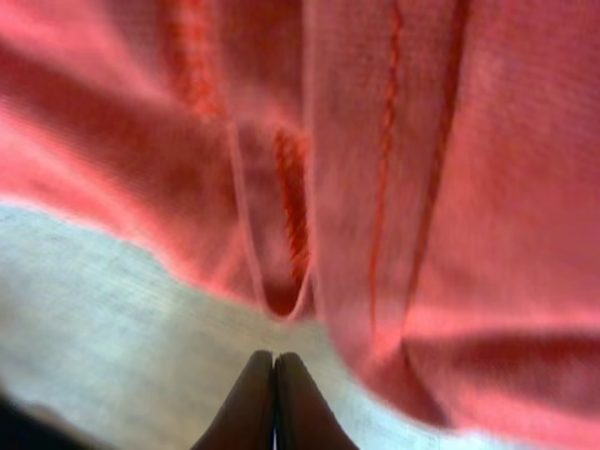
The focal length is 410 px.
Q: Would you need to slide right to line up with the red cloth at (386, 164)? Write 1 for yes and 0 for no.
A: 1
